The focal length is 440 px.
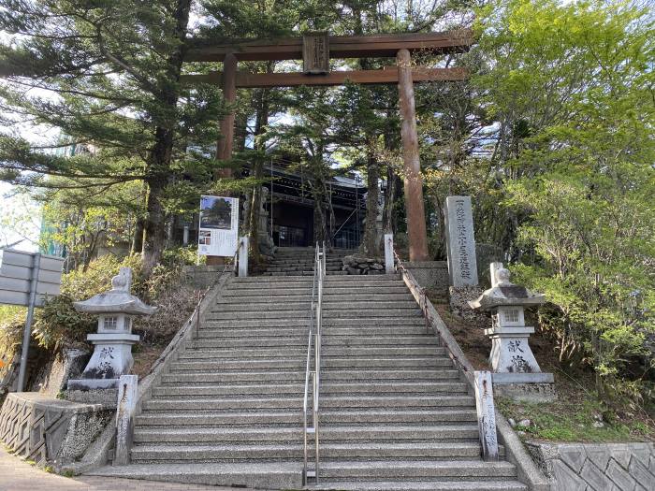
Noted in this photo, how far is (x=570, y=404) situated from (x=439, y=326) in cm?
243

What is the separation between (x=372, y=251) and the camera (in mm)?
17344

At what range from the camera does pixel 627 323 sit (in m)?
6.54

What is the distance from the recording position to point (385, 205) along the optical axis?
20078mm

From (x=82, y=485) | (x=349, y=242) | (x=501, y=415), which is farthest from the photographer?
(x=349, y=242)

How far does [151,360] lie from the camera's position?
804 centimetres

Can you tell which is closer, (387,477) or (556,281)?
(387,477)

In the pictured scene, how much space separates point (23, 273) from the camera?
789 cm

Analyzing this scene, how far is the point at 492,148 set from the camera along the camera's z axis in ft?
48.9

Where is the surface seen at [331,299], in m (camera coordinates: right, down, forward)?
(0.10, 1.23, 10.04)

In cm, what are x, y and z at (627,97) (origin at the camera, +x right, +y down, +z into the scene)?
(625, -308, 920)

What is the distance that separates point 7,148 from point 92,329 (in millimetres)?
3992

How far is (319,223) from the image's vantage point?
21.9 m

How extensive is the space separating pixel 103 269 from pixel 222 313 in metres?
3.57

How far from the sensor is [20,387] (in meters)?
7.48

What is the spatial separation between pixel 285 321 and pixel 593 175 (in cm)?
633

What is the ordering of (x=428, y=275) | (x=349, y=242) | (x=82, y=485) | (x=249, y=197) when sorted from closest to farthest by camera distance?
(x=82, y=485) → (x=428, y=275) → (x=249, y=197) → (x=349, y=242)

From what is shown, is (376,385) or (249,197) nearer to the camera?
(376,385)

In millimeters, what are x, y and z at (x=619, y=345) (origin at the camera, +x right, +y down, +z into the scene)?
(4479, 1534, 6762)

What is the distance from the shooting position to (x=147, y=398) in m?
6.80

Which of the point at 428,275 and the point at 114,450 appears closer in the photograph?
the point at 114,450

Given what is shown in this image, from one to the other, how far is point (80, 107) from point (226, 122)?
4.13m

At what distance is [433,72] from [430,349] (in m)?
9.07
